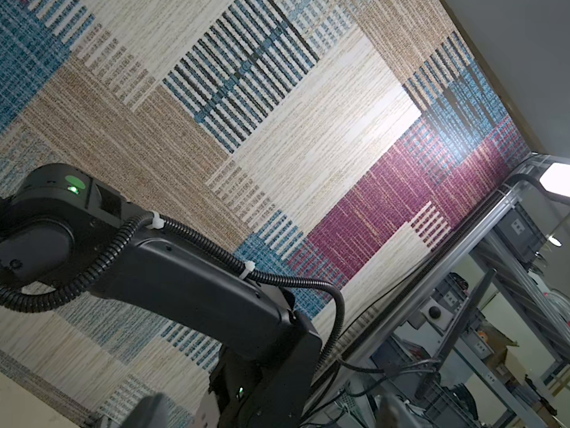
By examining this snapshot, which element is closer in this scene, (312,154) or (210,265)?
(210,265)

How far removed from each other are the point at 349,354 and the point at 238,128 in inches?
18.70

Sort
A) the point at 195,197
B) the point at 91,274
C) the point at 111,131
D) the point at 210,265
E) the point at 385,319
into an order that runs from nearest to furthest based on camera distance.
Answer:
the point at 91,274
the point at 210,265
the point at 111,131
the point at 195,197
the point at 385,319

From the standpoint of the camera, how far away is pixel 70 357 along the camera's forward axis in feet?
2.303

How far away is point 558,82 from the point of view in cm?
226.2

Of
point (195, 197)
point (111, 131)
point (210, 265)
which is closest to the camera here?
point (210, 265)

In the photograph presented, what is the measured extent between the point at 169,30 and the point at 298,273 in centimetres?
45.6

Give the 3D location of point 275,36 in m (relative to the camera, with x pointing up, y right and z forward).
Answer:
(0.274, -0.018, 0.628)

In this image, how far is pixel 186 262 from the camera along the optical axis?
30.0 cm

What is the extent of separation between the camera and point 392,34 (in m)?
0.668

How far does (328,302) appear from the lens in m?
0.789

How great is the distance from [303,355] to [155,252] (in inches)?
6.41

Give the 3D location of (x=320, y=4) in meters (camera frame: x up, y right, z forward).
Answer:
(0.323, 0.058, 0.629)

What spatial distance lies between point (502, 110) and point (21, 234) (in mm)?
811

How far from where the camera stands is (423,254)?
814 millimetres

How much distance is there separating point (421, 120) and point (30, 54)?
0.663 metres

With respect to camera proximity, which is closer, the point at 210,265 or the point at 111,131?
the point at 210,265

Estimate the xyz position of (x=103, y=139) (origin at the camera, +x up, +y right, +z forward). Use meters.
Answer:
(0.114, -0.296, 0.618)

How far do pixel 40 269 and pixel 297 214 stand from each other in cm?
51.2

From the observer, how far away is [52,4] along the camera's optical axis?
0.555 m

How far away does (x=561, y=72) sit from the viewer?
218.1 cm

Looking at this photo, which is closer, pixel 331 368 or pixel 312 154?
pixel 312 154

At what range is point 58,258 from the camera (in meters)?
0.245
